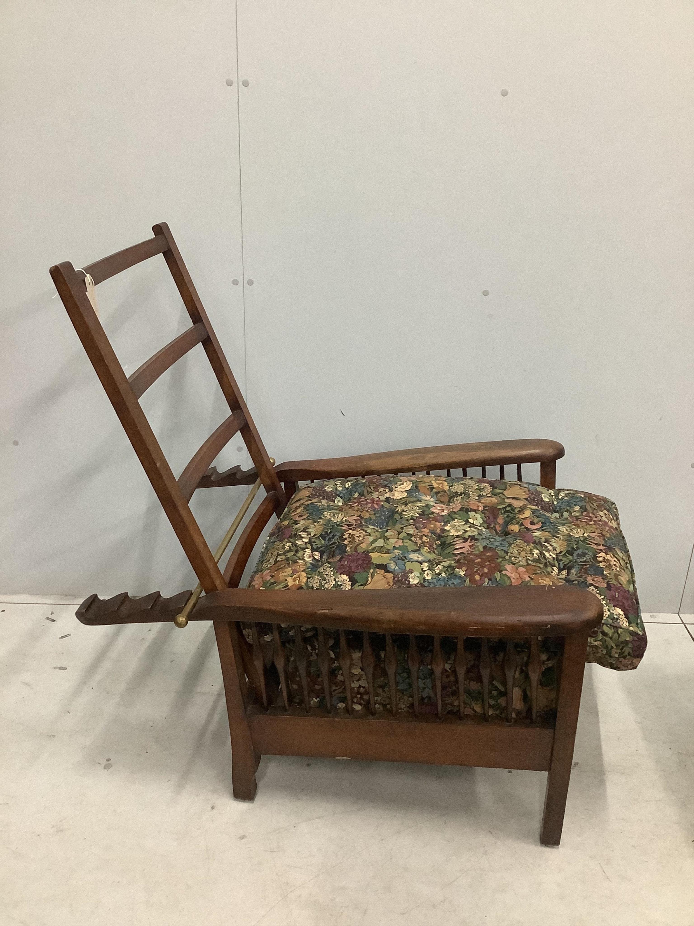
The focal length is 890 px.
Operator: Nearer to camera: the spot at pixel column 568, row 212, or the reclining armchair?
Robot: The reclining armchair
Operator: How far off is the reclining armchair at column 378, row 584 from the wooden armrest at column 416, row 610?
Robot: 0.12m
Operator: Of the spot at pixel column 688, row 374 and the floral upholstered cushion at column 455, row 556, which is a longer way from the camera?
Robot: The spot at pixel column 688, row 374
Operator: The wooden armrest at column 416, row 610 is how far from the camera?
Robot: 1.29m
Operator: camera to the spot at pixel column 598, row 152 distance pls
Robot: 1.63m
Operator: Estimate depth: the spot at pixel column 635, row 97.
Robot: 1.59m
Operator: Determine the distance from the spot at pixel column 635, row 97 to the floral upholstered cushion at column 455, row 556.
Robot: 0.88m
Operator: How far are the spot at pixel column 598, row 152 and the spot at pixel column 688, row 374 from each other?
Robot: 0.47m
